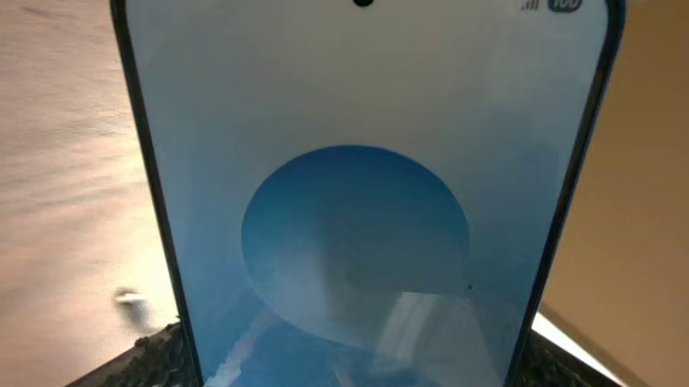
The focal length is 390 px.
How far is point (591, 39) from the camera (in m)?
0.061
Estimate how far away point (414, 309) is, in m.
0.084
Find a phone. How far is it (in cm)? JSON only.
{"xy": [365, 117], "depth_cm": 6.8}
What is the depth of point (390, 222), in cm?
7.6
